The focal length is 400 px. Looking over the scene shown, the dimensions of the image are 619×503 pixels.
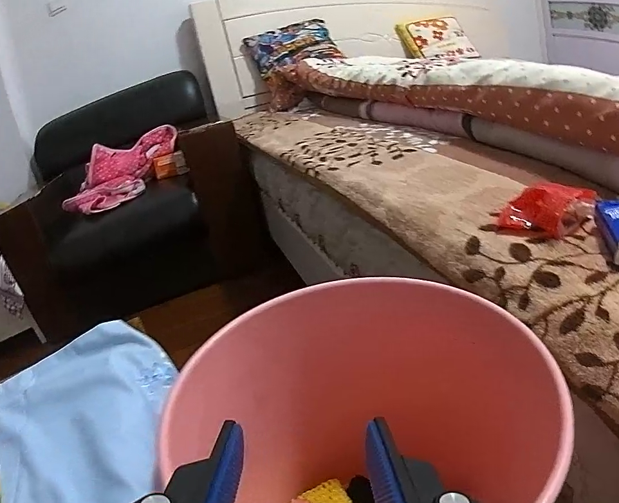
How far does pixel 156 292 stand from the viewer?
131.4cm

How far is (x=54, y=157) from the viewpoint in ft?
4.804

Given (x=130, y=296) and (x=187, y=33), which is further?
(x=187, y=33)

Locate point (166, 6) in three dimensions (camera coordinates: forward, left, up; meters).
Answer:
(1.565, 0.660, 1.221)

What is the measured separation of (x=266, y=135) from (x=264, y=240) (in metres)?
0.389

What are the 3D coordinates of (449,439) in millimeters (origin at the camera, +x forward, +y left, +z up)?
(282, -116, -149)

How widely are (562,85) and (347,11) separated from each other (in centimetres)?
163.2

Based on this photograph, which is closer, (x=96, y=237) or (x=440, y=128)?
(x=440, y=128)

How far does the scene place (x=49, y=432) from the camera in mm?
242

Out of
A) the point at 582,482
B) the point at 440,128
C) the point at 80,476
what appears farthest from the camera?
the point at 440,128

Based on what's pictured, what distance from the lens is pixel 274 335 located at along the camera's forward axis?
280mm

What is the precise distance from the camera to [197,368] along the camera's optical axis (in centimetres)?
23.5

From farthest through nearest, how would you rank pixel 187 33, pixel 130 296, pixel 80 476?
pixel 187 33, pixel 130 296, pixel 80 476

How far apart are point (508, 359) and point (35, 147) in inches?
76.83

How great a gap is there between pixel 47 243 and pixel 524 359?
1.379 metres

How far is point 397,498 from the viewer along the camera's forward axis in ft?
0.241

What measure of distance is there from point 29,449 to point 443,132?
0.818 m

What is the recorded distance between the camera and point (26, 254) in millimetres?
1101

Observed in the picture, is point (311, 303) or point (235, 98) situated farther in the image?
point (235, 98)

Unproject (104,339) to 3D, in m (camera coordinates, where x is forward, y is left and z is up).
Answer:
(0.315, 0.184, -0.072)

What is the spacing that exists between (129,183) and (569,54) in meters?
2.837

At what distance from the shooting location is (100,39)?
1.515m

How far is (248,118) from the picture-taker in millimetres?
1578
